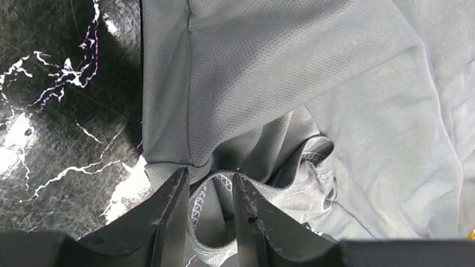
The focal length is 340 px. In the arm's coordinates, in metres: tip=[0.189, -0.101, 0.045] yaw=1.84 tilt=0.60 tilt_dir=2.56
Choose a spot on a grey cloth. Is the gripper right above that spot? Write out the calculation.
Grey cloth: pixel (318, 66)
Spot straight below the gripper: (204, 177)
Offset right in the image ≈ 0.056 m
Offset up in the image ≈ 0.046 m
Image right, in the arm's axes = (cos(yaw), sin(yaw)) = (cos(1.84), sin(1.84)) = (-0.266, 0.964)
Image up, in the arm's axes = (-sin(yaw), cos(yaw)) = (-0.964, -0.266)
Move = offset right × image right + offset up × image up = 0.056 × (-0.266, 0.964) + 0.046 × (-0.964, -0.266) = (-0.059, 0.042) m
Goal = tip + move = (0.189, -0.101) + (-0.059, 0.042) = (0.130, -0.059) m
Length of the move = √((-0.059)² + 0.042²) = 0.072 m
Lined up (within 0.02 m)? 0.072 ≥ 0.02, so no
